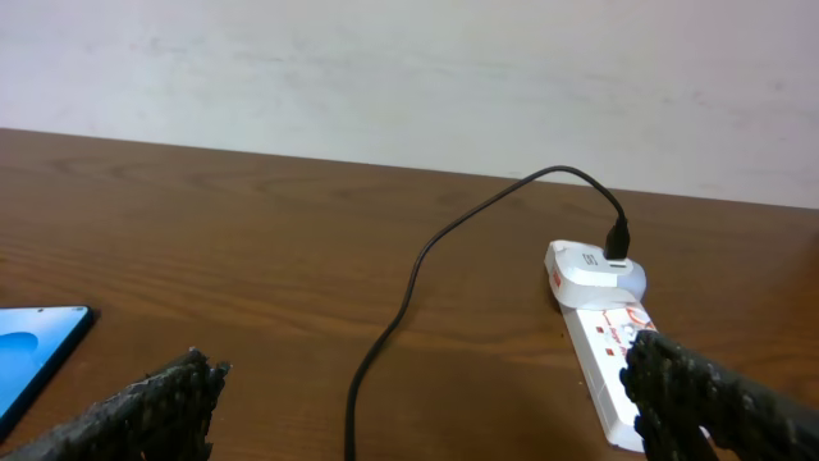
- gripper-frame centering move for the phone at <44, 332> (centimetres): left 26, down 12
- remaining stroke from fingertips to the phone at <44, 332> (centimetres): 17
